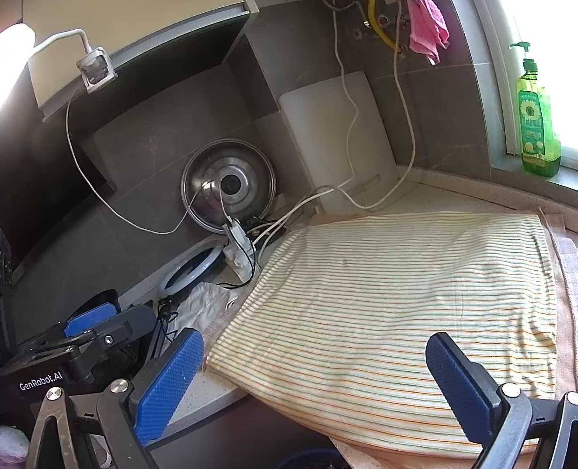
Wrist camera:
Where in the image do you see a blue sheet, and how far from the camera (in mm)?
The camera can't see the blue sheet from here.
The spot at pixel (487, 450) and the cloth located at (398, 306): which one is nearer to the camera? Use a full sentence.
Measured from the camera, the closer of the spot at pixel (487, 450) and the cloth located at (398, 306) is the spot at pixel (487, 450).
